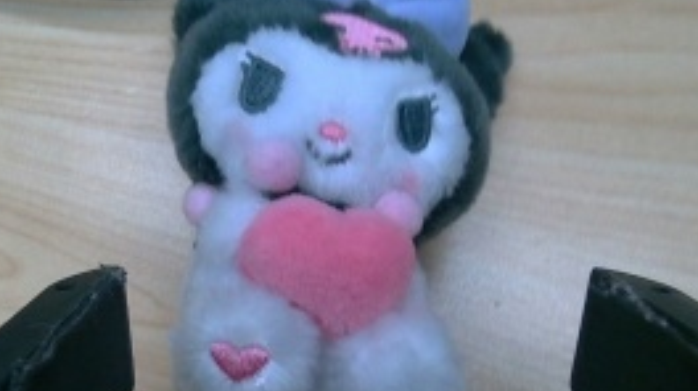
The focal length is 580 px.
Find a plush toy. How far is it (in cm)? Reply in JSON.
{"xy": [337, 88], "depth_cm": 11.0}
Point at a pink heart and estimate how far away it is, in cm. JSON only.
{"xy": [329, 257], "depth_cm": 9.6}
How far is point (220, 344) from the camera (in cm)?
9.1
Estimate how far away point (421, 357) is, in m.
0.10
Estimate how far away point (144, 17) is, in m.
0.18
